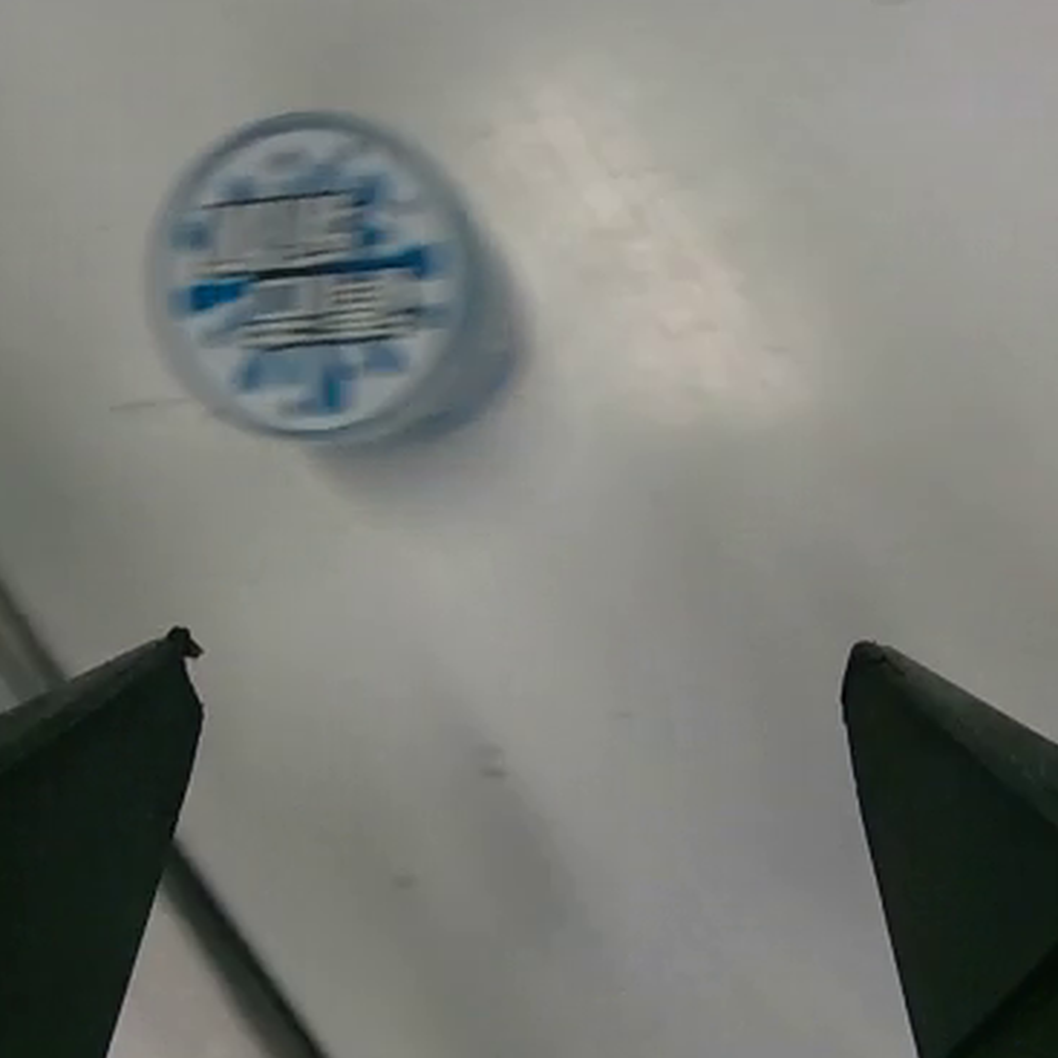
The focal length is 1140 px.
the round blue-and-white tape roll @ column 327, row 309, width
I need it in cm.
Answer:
6.6
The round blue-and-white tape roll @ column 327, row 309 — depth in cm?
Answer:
21.9
